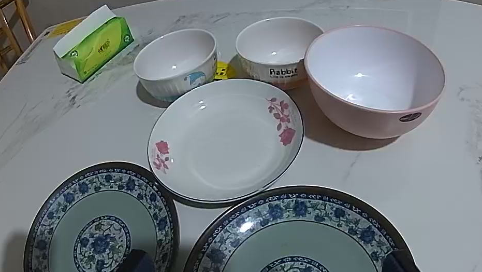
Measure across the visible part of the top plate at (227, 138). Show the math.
Physical size ≈ 17.0 cm
Opposite edges: (155, 176), (295, 105)
Size in pixels = √((295 - 155)² + (176 - 105)²) = 157 px
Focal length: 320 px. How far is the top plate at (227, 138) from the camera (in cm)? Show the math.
Distance from the camera = focal length × physical size / size in pixels = 320 × 17.0 / 157 = 34.6 cm
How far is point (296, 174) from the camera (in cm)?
32.7
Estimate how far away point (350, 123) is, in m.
0.292
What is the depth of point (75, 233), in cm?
30.2
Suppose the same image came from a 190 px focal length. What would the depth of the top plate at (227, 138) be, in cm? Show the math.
Distance from the camera = focal length × physical size / size in pixels = 190 × 17.0 / 157 = 20.6 cm
